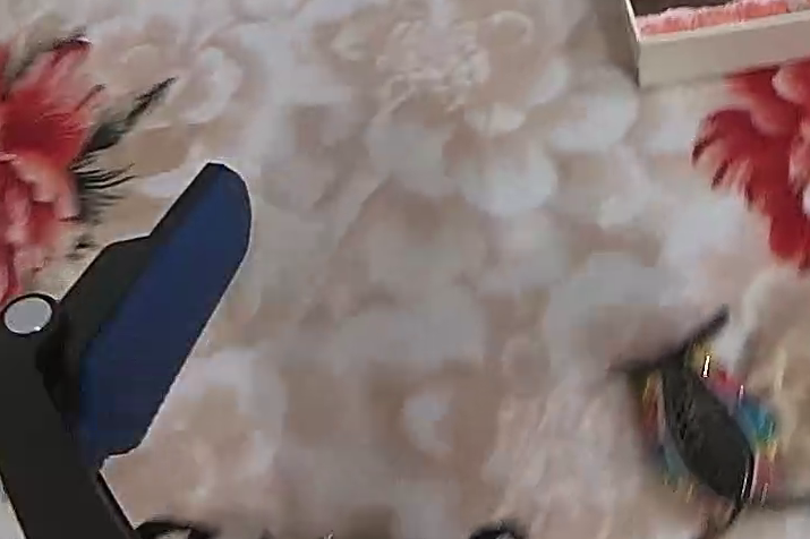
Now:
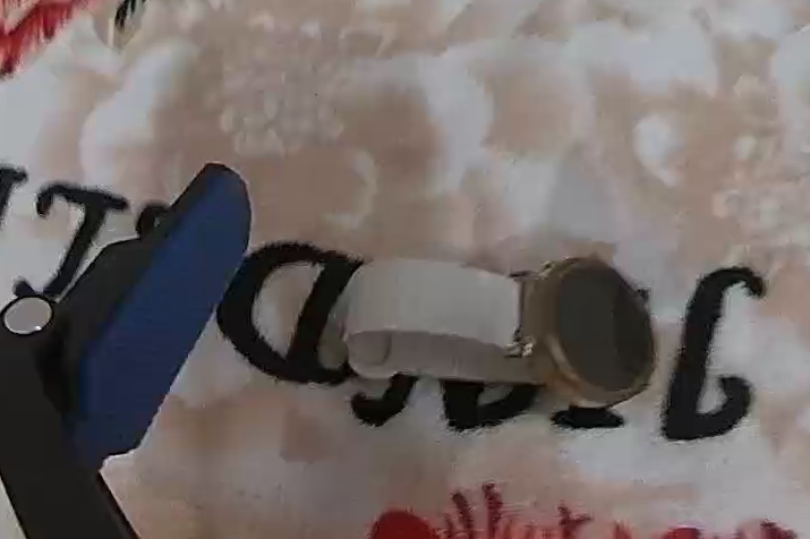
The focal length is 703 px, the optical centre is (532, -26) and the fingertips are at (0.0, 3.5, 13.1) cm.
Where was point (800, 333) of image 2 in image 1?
out of view
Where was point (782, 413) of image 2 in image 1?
out of view
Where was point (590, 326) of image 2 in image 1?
out of view
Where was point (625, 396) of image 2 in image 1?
out of view
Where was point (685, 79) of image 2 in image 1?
[451, 353]
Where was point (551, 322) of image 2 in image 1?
out of view
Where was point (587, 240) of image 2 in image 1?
[371, 509]
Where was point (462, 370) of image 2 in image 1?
out of view
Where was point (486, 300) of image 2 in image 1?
out of view
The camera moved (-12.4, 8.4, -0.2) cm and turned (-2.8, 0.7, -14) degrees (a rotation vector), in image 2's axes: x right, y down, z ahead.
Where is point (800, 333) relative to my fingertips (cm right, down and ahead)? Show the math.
Match in image 1: out of view, so can't triangulate
Depth by eye ≈ 18.2 cm
Right of the camera ≈ 8.2 cm
Down from the camera ≈ 10.9 cm
Offset = (right, down, depth) - fingertips = (8.2, 10.9, 18.2) - (0.0, 3.5, 13.1) = (8.2, 7.4, 5.1) cm
Between the fingers? no
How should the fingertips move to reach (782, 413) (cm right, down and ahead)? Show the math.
Match in image 1: out of view, so can't triangulate
Depth by eye ≈ 16.3 cm
Right of the camera ≈ 7.2 cm
Down from the camera ≈ 12.6 cm
Offset = (right, down, depth) - fingertips = (7.2, 12.6, 16.3) - (0.0, 3.5, 13.1) = (7.2, 9.1, 3.2) cm
Between the fingers? no
